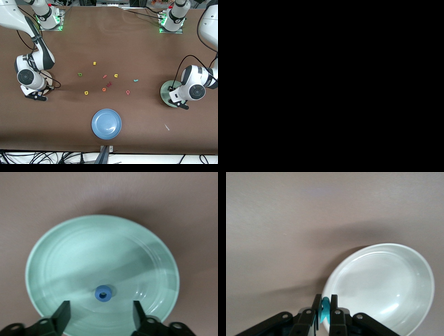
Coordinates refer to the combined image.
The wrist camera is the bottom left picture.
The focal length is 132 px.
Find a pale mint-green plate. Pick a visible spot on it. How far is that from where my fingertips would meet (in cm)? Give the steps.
Where the fingertips would meet: at (101, 305), depth ≈ 16.4 cm
Pale mint-green plate: at (85, 247), depth ≈ 17.2 cm
Ahead = object depth - fingertip depth = 17.2 - 16.4 = 0.8 cm
Right of the fingertips ≈ -2.1 cm
Down from the fingertips ≈ -7.2 cm
Distance = √(ahead² + right² + down²) = √(0.8² + (-2.1)² + (-7.2)²) = 7.5 cm
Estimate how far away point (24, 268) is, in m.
0.192
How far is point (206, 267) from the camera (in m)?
0.184
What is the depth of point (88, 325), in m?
0.213
